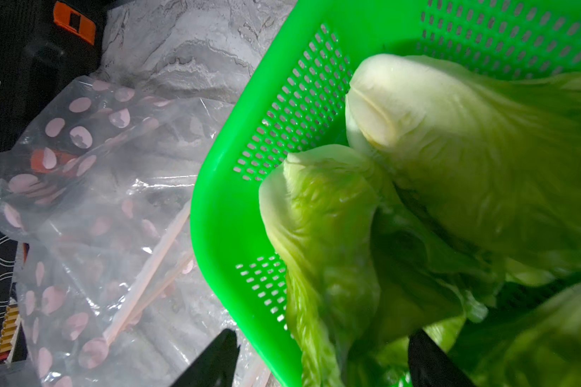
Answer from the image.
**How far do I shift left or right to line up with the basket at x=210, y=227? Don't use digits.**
nine centimetres left

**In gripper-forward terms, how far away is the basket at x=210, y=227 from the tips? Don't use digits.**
nine centimetres

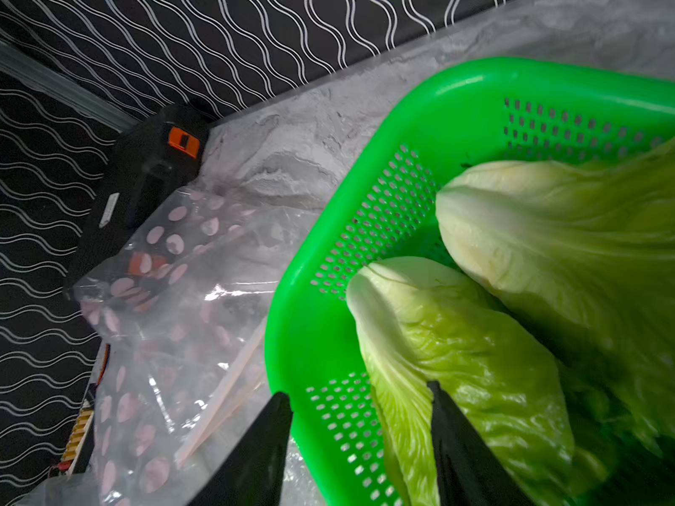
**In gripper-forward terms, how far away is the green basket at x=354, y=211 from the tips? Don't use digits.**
fifteen centimetres

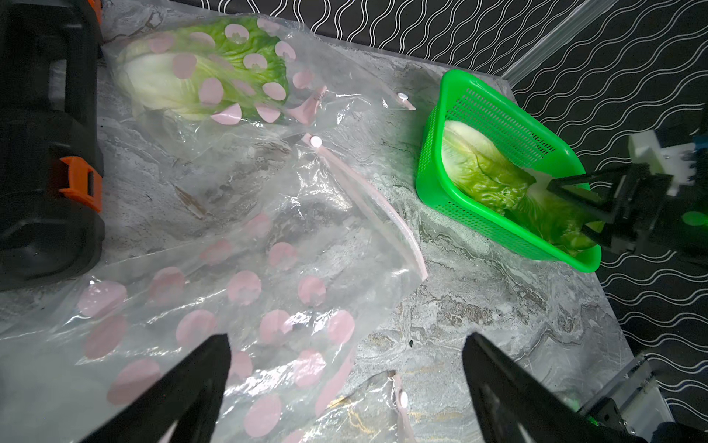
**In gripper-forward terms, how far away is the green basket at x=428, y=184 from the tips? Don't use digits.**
thirty-one centimetres

